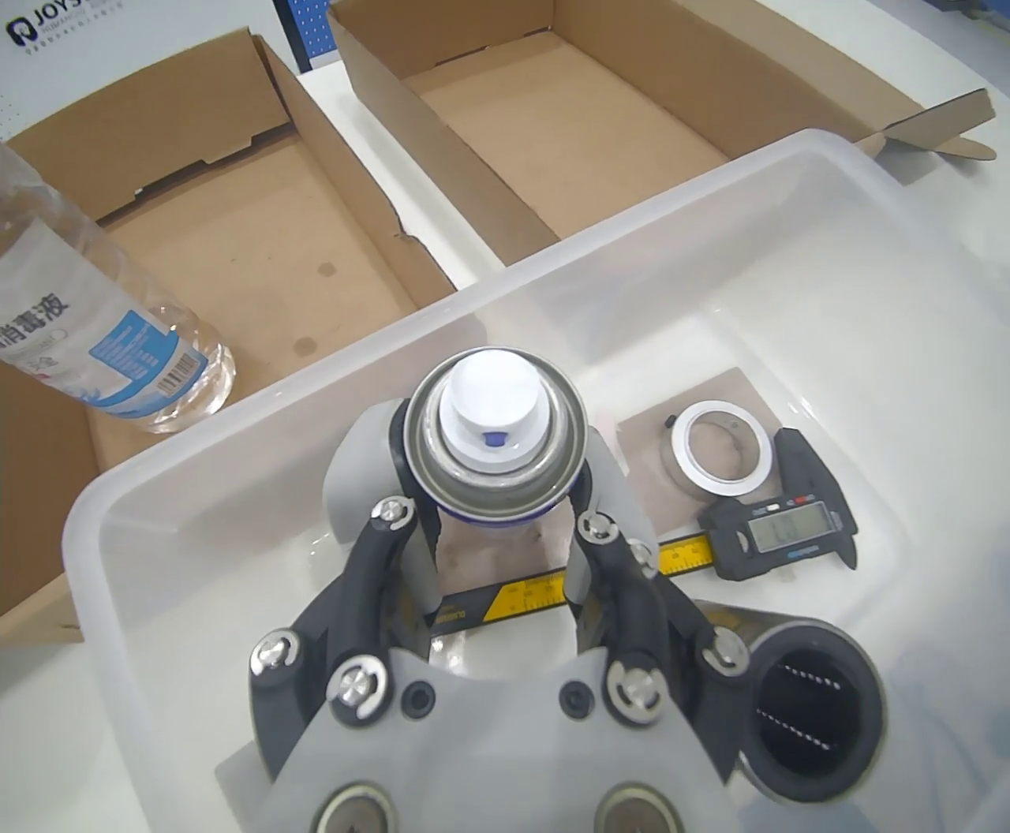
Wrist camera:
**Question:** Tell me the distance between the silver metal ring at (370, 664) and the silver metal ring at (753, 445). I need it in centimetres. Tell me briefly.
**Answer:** roughly 19.5 cm

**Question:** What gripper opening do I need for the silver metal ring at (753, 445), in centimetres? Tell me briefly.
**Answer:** 4.9 cm

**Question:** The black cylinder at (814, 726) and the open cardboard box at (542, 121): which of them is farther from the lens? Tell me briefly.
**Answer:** The open cardboard box, I'd say.

